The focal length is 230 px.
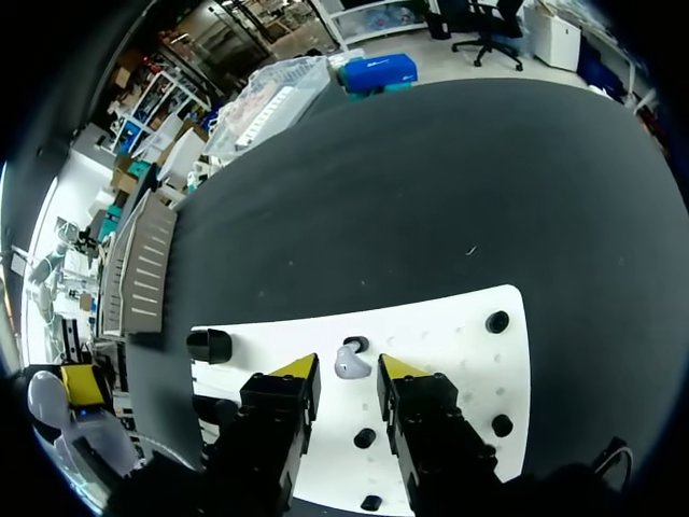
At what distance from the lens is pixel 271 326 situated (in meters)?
0.16

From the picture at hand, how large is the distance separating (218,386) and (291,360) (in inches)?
3.95

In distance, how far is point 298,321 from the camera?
0.15 metres

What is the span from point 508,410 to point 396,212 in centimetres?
14.9

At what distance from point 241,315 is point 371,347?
0.13 meters

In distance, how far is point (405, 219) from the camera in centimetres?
15.1

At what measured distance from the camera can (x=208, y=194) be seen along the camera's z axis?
0.28 meters

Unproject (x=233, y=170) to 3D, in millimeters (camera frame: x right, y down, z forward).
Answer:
(-164, -141, 269)

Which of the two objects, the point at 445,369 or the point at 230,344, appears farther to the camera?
the point at 230,344

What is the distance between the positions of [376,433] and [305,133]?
29.0cm

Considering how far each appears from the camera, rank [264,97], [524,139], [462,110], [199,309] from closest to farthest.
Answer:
[524,139] → [462,110] → [199,309] → [264,97]

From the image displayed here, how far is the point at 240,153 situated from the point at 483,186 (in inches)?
17.12

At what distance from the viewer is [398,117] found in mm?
178

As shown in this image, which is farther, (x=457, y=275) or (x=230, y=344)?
(x=230, y=344)

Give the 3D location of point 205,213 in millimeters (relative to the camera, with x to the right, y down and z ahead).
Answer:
(-205, -81, 270)

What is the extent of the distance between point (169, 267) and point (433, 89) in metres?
0.44

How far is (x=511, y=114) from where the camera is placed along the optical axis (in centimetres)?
13.3

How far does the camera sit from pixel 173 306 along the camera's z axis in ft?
0.83

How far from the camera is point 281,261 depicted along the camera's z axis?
0.18m

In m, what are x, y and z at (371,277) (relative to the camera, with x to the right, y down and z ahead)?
(0.015, 0.005, 0.150)

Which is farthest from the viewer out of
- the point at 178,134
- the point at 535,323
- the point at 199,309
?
the point at 178,134

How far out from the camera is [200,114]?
2.14m

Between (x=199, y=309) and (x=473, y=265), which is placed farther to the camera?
(x=199, y=309)
